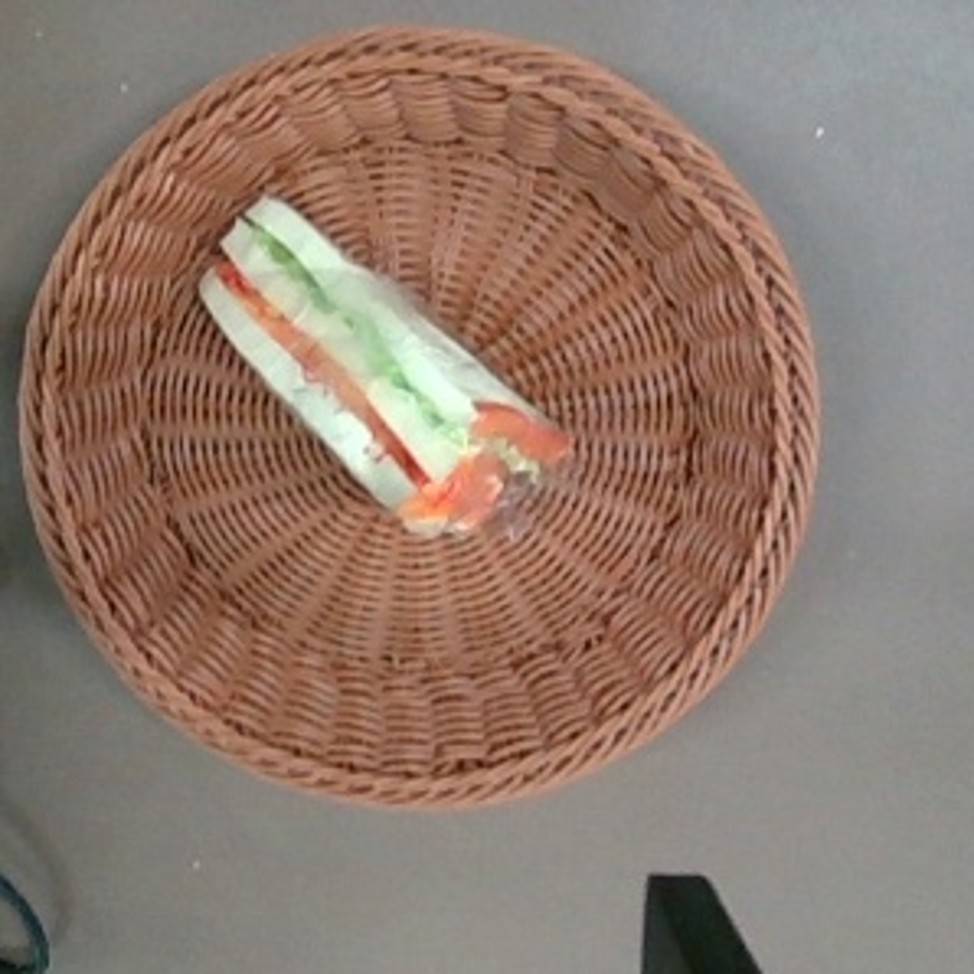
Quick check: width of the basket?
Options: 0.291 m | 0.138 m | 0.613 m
0.291 m
